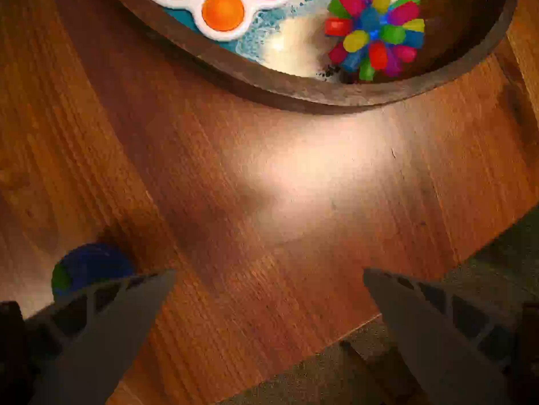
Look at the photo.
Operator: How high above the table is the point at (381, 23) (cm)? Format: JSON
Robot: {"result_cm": 6.9}
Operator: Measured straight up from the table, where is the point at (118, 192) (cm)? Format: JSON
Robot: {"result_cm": 0.0}
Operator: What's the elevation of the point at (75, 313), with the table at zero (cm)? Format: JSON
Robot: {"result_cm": 17.3}
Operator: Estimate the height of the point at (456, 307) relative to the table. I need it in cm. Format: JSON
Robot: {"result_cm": 18.6}
